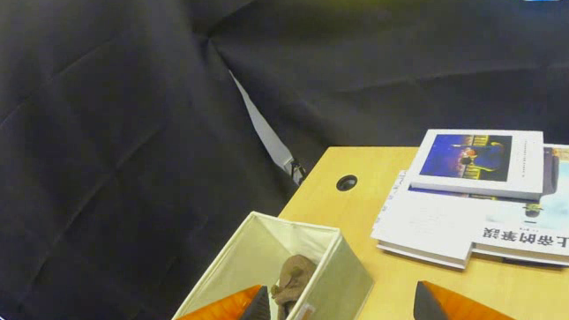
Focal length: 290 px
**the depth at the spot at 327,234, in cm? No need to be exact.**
The camera is 38 cm from the spot at 327,234.

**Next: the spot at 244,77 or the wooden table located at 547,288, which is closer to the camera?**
the wooden table located at 547,288

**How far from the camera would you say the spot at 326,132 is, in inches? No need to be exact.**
About 36 in from the camera.

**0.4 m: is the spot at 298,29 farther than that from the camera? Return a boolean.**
true

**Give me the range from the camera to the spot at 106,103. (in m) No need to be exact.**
0.75 m.

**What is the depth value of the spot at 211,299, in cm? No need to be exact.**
Estimated at 42 cm.

